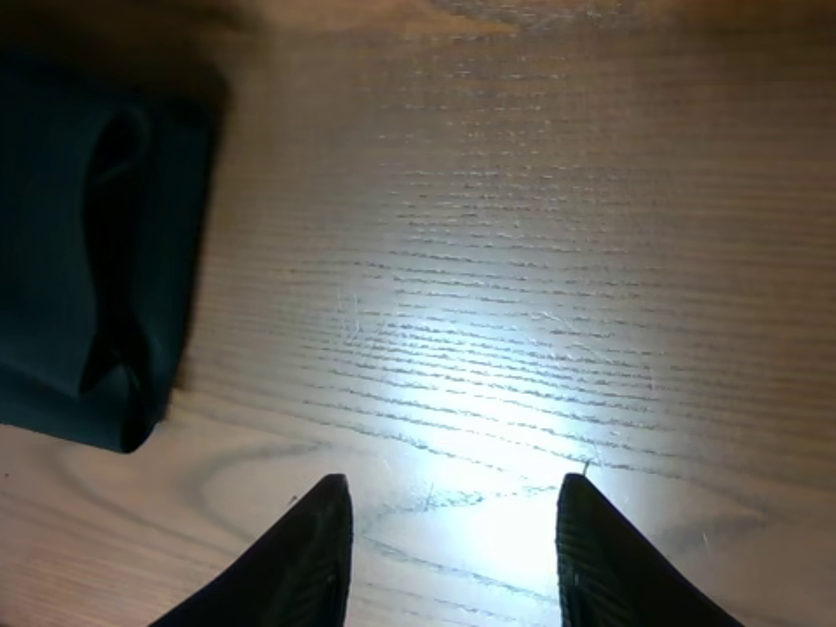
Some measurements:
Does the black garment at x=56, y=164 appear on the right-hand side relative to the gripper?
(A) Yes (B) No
B
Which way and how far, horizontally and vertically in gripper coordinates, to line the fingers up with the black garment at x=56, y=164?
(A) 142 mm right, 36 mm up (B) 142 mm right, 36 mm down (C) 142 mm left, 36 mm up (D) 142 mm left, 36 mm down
C
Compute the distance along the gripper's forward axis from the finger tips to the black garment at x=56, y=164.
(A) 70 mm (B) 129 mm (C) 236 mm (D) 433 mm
B
